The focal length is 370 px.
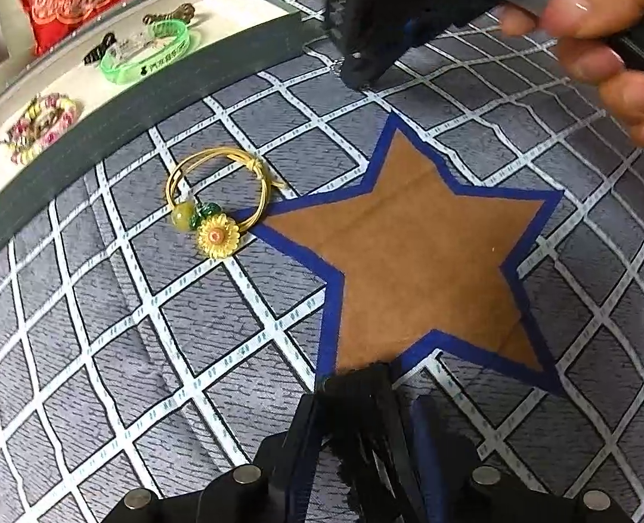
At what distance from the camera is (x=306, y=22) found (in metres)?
0.256

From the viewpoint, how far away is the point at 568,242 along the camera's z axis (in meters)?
0.148

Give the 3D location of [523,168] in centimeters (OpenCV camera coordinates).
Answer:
(10.5, -5.3, 17.1)

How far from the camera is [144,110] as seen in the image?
19.1 cm

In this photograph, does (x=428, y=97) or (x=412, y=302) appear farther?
(x=428, y=97)

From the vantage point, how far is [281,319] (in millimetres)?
139

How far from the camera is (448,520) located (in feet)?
0.192

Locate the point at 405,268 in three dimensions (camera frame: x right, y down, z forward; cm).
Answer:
(3.4, 0.3, 14.6)

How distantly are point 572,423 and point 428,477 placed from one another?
0.082 meters

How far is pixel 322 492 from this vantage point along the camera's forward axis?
0.107 metres

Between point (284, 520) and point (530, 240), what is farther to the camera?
point (530, 240)

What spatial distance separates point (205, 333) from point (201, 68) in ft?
0.516

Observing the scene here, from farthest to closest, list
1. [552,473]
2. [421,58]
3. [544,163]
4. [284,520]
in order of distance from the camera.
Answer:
[421,58] > [544,163] > [552,473] > [284,520]

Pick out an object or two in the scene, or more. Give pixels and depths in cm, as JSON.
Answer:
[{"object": "black hair clip", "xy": [372, 464], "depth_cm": 10.6}]

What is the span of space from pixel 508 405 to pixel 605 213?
0.124 m

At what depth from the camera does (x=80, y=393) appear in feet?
0.421

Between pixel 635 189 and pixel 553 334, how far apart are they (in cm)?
13.0

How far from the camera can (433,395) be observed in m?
0.122
